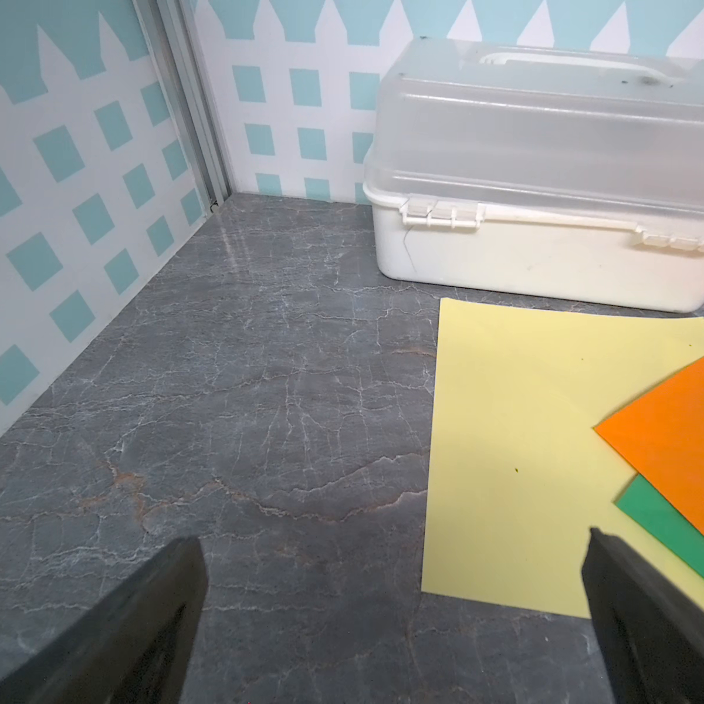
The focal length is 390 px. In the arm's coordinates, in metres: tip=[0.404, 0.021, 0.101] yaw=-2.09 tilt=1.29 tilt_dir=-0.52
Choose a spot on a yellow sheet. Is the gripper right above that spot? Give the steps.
Yellow sheet: at (519, 439)
Where the gripper would land: (388, 654)
Error right in the picture ≈ 0.075 m
Error up in the picture ≈ 0.093 m
Picture right, in the arm's axes = (cos(yaw), sin(yaw)) = (cos(-2.09), sin(-2.09)) = (-0.496, -0.868)
Picture up, in the arm's axes = (-sin(yaw), cos(yaw)) = (0.868, -0.496)
Move = error right × picture right + error up × picture up = 0.075 × (-0.496, -0.868) + 0.093 × (0.868, -0.496) = (0.044, -0.111) m
Target = tip + move = (0.404, 0.021) + (0.044, -0.111) = (0.448, -0.090) m
Distance to move = √(0.044² + (-0.111)²) = 0.119 m
Lined up (within 0.02 m)? 0.119 ≥ 0.02, so no
